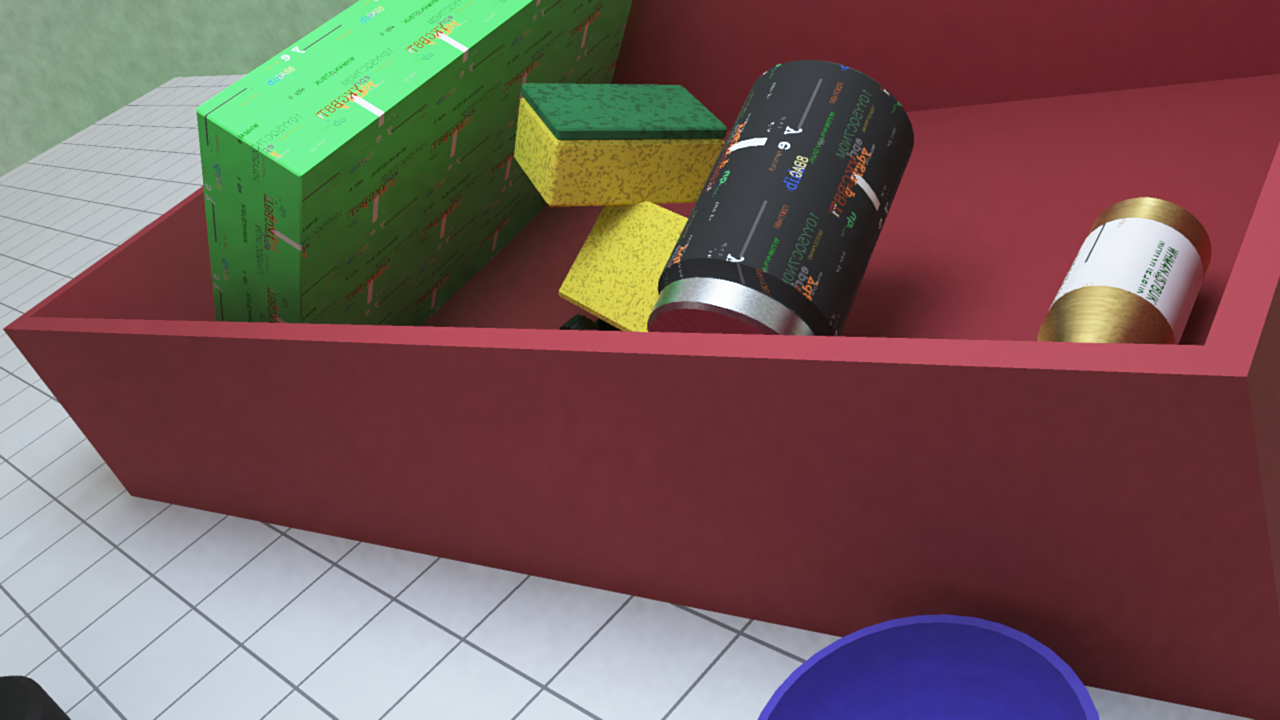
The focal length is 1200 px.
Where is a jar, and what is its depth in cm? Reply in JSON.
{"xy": [789, 207], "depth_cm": 45.3}
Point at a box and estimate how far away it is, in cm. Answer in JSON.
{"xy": [385, 155], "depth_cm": 56.6}
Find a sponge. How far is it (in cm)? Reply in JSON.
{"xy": [616, 143], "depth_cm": 54.9}
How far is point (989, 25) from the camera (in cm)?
66.4
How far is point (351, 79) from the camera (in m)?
0.550
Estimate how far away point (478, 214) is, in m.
0.713
